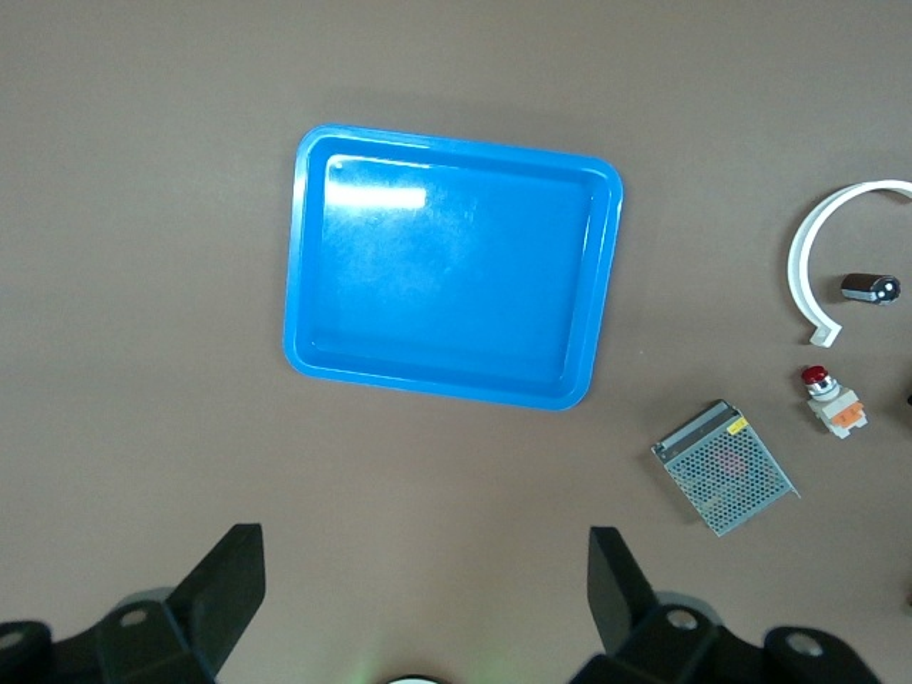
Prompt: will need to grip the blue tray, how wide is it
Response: About 0.334 m.

